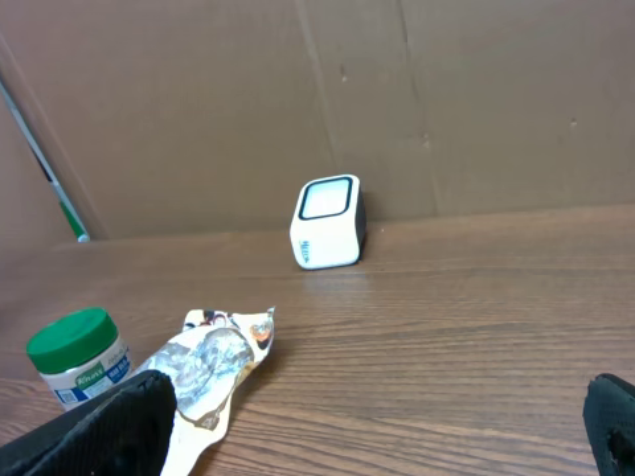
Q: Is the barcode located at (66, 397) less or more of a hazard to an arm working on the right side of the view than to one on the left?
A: less
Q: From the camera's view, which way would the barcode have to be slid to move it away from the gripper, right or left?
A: left
